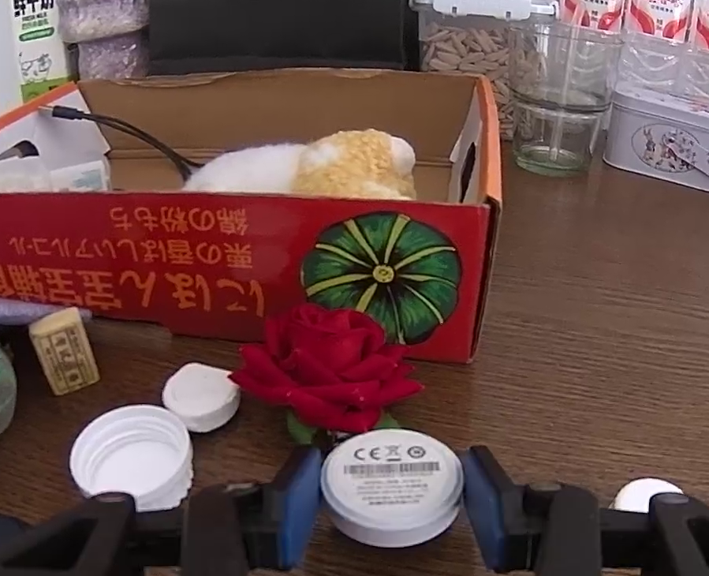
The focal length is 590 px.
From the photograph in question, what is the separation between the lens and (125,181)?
1.388ft

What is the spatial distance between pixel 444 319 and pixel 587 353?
72 mm

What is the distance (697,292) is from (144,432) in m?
0.281

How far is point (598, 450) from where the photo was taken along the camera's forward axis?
0.193 meters

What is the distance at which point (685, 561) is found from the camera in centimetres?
6.3

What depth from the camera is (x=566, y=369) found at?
0.232 metres

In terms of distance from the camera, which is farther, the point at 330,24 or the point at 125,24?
the point at 125,24

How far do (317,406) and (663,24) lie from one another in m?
0.474

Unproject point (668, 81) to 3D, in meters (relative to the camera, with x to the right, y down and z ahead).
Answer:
(0.285, -0.195, 0.462)

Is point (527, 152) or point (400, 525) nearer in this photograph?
point (400, 525)

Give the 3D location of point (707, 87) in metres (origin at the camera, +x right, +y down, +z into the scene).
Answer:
(0.323, -0.192, 0.451)

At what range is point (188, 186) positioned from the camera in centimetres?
29.3

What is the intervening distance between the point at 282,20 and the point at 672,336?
16.37 inches

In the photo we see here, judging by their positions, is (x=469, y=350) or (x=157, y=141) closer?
(x=469, y=350)

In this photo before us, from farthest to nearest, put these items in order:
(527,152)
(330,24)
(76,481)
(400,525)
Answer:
(330,24) → (527,152) → (76,481) → (400,525)

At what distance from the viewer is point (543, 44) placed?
0.413 m

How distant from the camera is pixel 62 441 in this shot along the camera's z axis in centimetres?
20.0

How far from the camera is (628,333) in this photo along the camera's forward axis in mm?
253

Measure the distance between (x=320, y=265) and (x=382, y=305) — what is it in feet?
0.094

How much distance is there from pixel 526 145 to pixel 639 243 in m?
0.132

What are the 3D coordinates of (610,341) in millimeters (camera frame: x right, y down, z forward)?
(116, 23, 248)

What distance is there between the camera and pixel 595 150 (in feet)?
1.505

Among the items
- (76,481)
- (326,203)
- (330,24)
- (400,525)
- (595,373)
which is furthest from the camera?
(330,24)
